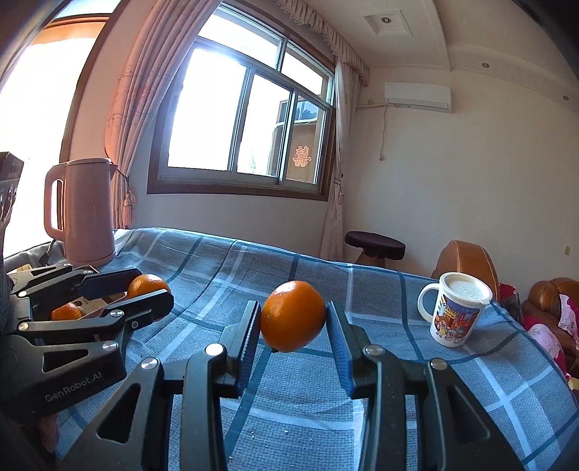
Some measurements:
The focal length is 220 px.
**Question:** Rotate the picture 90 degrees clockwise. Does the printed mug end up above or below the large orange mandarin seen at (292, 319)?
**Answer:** below

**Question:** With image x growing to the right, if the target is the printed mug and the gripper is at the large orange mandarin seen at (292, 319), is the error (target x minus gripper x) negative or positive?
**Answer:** positive

